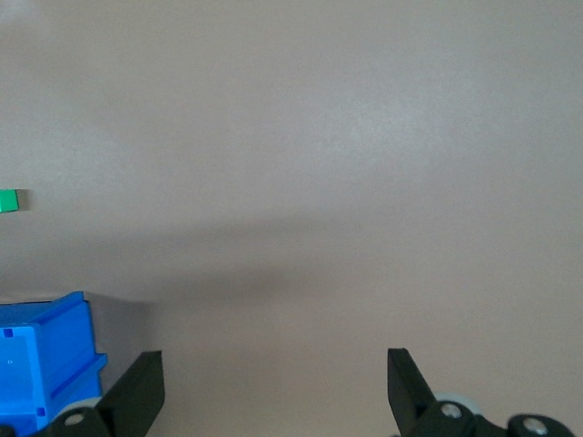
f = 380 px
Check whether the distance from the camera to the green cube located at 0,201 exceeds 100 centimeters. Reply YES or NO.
NO

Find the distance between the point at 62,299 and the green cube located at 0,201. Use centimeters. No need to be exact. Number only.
19

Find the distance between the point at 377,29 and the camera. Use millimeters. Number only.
564

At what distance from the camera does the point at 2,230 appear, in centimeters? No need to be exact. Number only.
66

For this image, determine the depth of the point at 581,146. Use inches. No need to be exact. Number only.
22

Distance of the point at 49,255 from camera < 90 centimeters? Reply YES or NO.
YES

